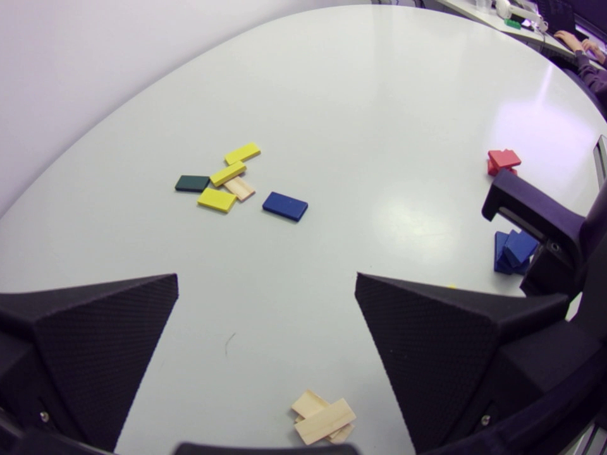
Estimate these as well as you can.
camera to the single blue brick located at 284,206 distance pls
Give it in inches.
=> It's roughly 11.1 inches from the lens.
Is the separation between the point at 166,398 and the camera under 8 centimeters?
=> no
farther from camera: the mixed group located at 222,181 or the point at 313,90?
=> the point at 313,90
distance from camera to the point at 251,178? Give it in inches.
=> Close to 12.5 inches.
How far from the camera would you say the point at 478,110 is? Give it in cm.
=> Estimated at 35.5 centimeters.
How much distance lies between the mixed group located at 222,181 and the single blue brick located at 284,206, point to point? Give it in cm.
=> Best guess: 8.2 centimeters.
